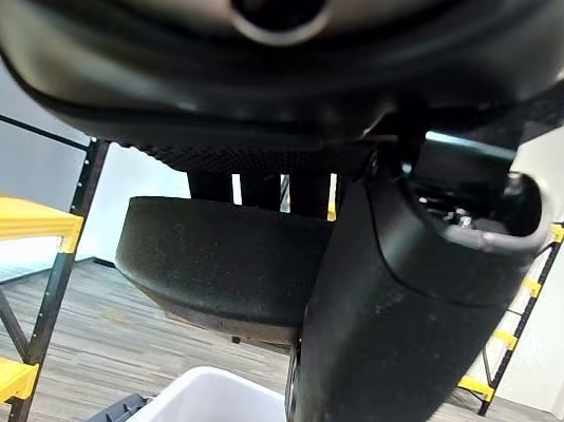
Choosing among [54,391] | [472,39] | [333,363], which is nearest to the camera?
[472,39]

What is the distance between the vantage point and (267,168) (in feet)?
0.290

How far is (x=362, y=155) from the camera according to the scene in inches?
3.12

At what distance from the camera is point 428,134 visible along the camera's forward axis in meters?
0.060

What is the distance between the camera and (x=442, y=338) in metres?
0.066

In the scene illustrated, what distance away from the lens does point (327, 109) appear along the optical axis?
0.058 m

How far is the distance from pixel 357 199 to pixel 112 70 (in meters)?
0.052

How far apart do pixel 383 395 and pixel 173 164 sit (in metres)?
0.082

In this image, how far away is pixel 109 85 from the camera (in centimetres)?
5.7

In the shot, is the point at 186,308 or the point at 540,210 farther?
the point at 186,308

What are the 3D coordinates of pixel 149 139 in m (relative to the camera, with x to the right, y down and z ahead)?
(-0.027, -0.014, 0.065)

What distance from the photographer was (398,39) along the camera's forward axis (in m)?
0.050

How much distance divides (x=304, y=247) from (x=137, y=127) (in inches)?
1.98

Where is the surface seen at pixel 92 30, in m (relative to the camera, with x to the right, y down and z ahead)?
(-0.029, -0.027, 0.050)

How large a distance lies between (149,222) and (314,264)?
5.1 centimetres

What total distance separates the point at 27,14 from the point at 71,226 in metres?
0.888

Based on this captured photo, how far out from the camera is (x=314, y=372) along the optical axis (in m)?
0.080

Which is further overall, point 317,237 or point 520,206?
point 317,237

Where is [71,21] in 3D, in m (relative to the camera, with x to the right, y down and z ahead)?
(-0.031, -0.028, 0.049)

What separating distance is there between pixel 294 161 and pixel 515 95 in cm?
4.8

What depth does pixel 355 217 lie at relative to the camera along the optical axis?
0.232ft

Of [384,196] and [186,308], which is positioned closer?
[384,196]

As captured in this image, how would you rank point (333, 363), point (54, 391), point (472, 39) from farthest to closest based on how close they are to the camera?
point (54, 391) → point (333, 363) → point (472, 39)
